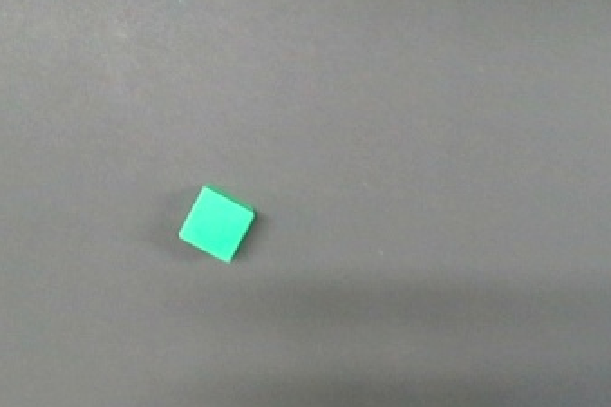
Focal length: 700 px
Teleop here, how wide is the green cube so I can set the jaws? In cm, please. 4
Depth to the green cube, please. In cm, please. 44
